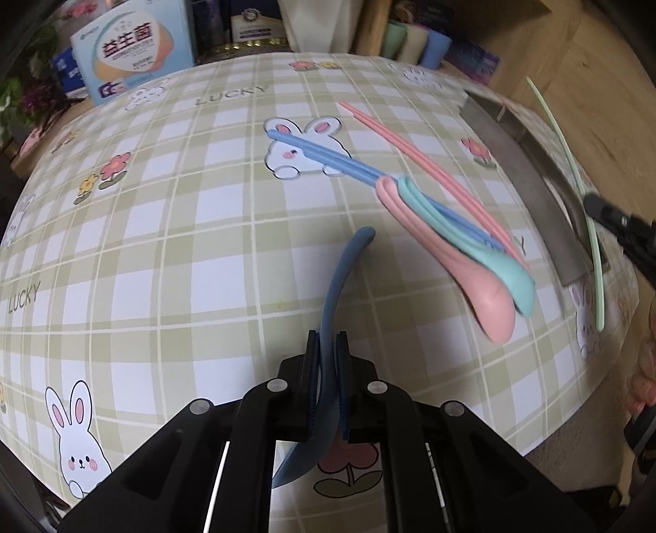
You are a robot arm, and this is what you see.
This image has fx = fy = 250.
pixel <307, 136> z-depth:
8.1 in
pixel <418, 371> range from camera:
5.2 in
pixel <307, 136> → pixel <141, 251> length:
6.7 in
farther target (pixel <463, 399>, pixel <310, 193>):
pixel <310, 193>
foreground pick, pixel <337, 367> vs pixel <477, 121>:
pixel <337, 367>
